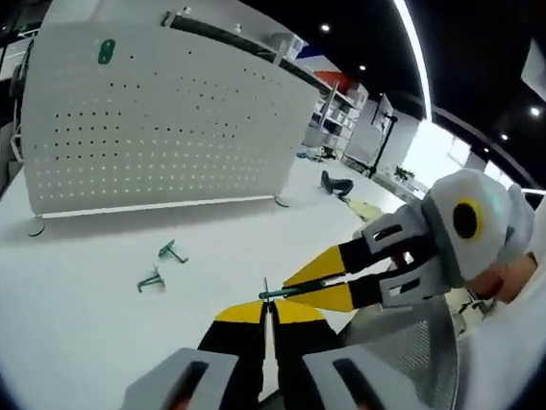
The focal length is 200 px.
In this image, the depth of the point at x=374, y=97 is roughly 4651 millimetres.
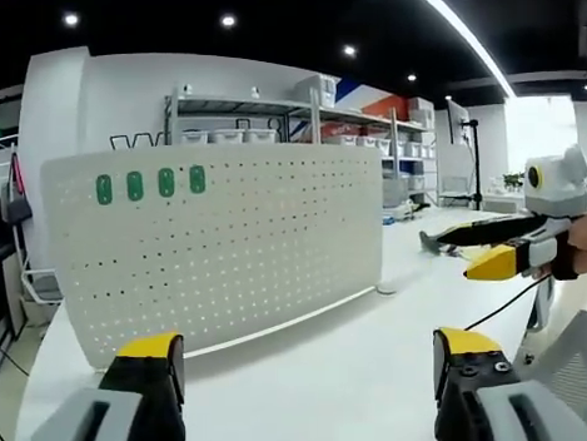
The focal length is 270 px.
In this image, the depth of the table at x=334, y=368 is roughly 386 millimetres.
